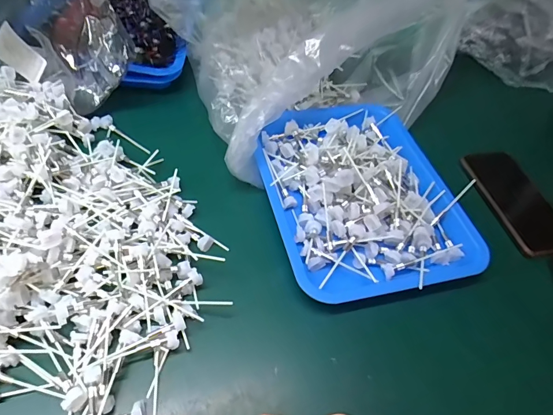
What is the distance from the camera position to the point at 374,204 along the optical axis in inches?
17.27

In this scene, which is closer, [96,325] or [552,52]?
[96,325]

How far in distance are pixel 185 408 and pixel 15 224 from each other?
25.8cm

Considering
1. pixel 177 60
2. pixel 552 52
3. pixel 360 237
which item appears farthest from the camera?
pixel 552 52

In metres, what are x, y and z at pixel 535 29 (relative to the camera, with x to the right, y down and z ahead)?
(0.431, -0.297, 0.684)

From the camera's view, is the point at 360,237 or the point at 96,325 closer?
the point at 96,325

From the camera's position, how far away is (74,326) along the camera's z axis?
33.6 cm

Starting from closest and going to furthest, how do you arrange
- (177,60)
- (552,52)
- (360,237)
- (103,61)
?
(360,237), (103,61), (177,60), (552,52)

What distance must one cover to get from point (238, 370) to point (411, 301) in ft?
0.663

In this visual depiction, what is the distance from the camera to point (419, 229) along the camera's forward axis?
1.464 feet

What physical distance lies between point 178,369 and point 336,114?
1.334 feet

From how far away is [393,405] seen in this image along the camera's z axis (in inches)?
14.12

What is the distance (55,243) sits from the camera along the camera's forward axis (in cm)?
34.8

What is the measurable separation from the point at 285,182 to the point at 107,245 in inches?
8.73

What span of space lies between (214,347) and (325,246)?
0.163 m

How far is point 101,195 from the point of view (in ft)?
1.348

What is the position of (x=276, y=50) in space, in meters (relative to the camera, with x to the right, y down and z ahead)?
(-0.002, -0.232, 0.567)

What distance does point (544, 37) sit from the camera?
2.236 feet

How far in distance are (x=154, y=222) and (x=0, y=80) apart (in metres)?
0.324

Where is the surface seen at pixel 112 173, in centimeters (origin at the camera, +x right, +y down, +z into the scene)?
(-19.1, -4.0, 42.3)

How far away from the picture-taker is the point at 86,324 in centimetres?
33.1

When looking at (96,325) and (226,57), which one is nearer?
(96,325)

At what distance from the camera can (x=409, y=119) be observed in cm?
56.5
